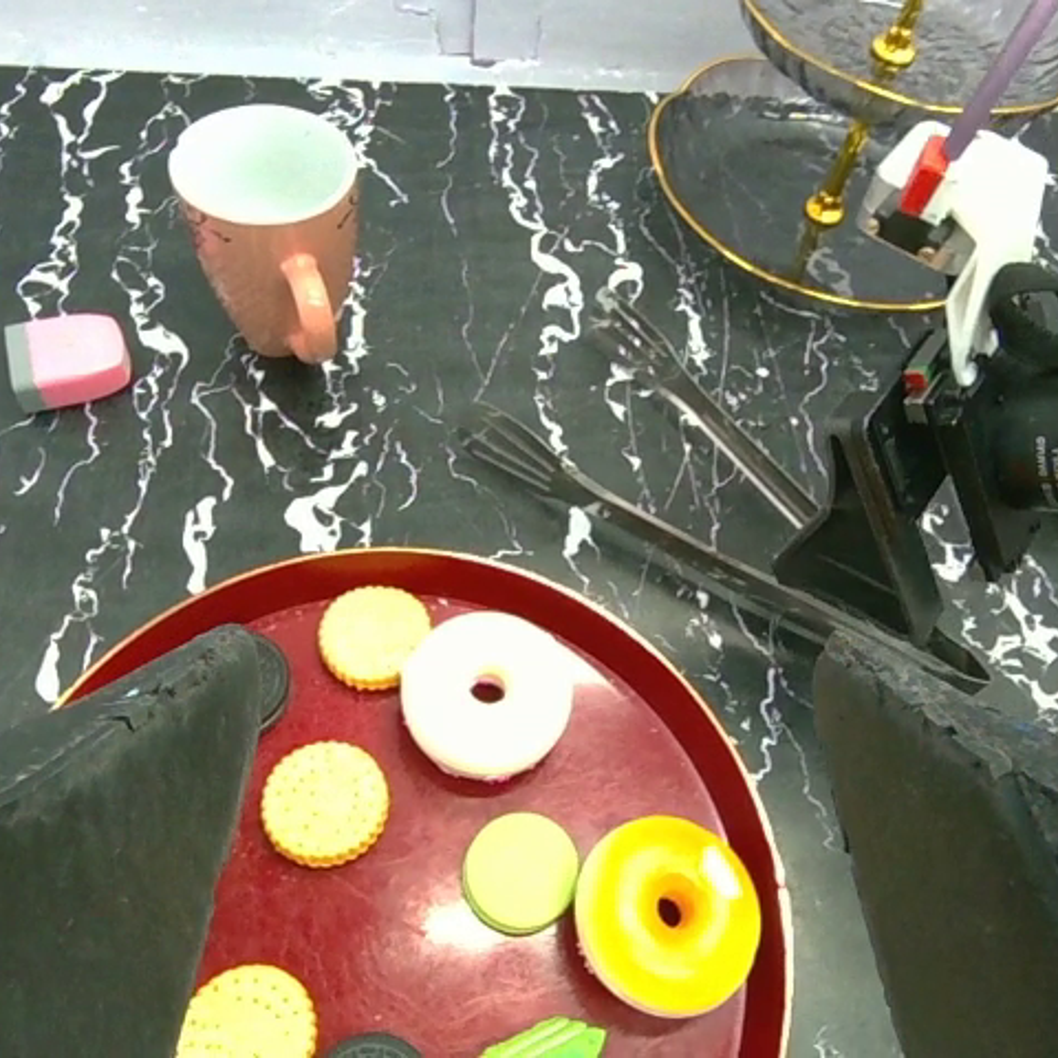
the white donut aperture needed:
7.1 centimeters
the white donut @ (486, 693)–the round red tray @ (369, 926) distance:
10.1 centimeters
